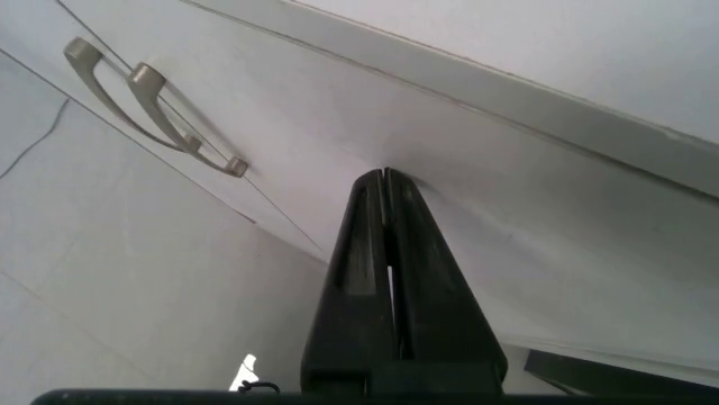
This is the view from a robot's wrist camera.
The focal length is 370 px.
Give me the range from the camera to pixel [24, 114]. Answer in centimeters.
roughly 124.1 centimeters

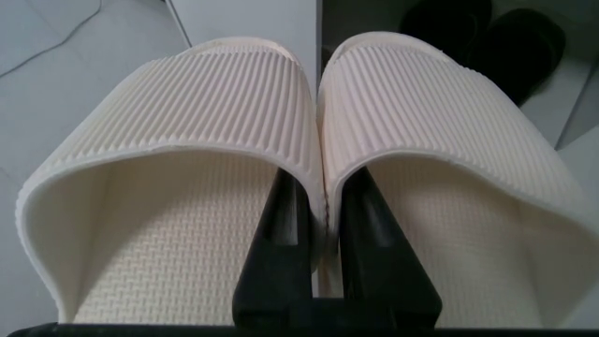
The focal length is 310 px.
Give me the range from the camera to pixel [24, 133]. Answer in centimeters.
roughly 96.5 centimeters

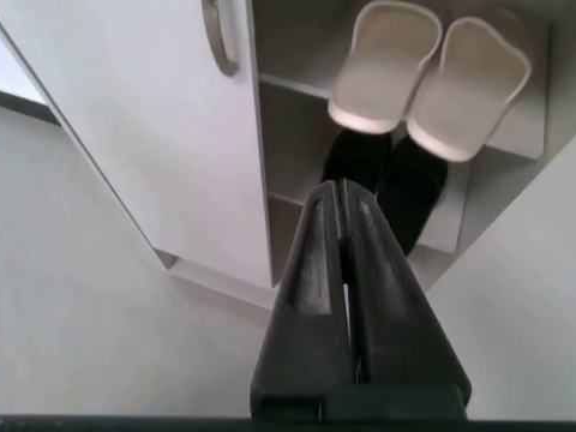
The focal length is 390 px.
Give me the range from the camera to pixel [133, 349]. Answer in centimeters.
roughly 92.6 centimeters

